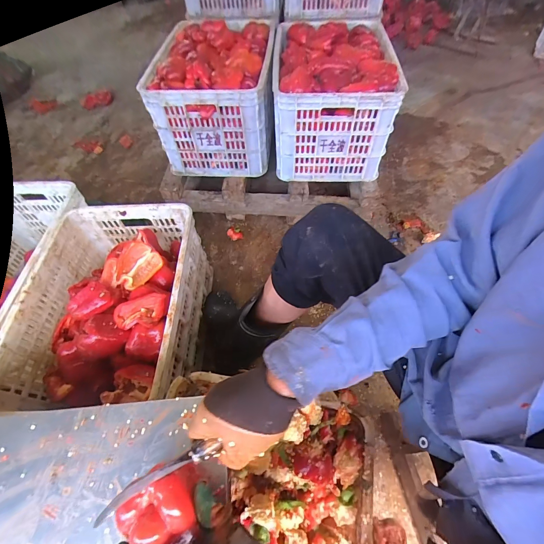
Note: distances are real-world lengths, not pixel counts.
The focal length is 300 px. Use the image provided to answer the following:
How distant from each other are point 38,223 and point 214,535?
1.10 metres

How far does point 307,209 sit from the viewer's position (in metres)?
1.05

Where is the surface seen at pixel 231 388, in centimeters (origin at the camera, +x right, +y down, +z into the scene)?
(-4.3, 12.5, 31.7)

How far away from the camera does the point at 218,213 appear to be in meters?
1.13

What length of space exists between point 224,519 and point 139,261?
566 mm

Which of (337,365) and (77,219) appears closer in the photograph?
(337,365)

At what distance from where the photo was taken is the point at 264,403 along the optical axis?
11.08 inches

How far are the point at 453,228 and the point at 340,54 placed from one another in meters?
0.78

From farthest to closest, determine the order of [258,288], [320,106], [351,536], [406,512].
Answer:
[258,288]
[320,106]
[406,512]
[351,536]

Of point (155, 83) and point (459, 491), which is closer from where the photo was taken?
point (459, 491)

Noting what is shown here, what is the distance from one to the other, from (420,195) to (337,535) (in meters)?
1.13

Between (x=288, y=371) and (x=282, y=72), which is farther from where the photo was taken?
(x=282, y=72)

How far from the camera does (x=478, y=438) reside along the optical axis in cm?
26.6

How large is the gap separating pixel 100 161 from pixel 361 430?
150.4cm

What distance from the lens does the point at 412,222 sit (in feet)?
3.59

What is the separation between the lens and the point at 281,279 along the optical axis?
60.6 centimetres

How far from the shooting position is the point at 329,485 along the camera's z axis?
0.46 metres

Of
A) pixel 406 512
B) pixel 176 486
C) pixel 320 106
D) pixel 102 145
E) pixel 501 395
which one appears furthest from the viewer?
pixel 102 145

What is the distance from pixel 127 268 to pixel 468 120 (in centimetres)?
165.4

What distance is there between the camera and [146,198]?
1.30 meters

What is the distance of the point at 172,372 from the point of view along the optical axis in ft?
2.09

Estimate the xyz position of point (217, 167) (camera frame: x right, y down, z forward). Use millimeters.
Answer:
(-186, -358, 1014)

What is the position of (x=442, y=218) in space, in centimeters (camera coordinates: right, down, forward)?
(62.3, -19.6, 108.4)
